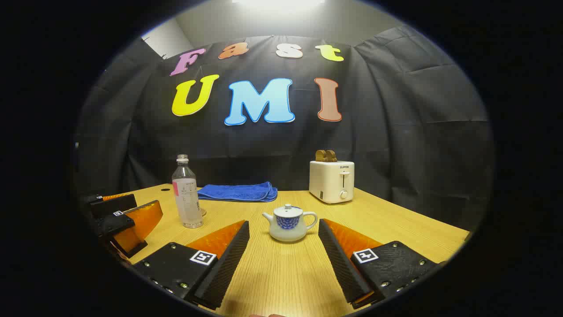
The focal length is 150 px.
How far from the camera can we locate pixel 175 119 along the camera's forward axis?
602 millimetres

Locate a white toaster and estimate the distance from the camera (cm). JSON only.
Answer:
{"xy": [331, 181], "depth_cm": 44.7}

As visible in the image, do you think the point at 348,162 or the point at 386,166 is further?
the point at 386,166

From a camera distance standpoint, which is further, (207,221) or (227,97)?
(227,97)

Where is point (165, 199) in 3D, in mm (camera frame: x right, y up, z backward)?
(-494, -193, -422)

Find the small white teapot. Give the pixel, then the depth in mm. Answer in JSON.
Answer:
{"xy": [288, 223], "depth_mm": 239}

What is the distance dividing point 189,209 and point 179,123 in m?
0.605

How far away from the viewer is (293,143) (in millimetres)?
671

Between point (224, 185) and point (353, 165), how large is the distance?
584 mm

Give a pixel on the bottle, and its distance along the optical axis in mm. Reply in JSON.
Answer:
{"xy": [186, 199], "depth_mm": 263}

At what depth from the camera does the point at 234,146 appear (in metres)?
0.648

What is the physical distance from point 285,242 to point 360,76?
3.536 ft

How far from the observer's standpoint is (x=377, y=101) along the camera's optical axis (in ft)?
2.083

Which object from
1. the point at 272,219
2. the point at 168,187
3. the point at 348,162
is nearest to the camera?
the point at 272,219

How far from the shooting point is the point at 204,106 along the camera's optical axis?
0.630 metres

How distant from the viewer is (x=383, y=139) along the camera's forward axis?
24.16 inches

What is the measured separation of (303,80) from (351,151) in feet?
1.721

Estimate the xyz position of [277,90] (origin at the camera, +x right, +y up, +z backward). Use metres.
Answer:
(-0.021, 0.408, -0.668)

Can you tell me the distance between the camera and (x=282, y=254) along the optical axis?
20.5 centimetres

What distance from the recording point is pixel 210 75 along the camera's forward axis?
0.635 metres
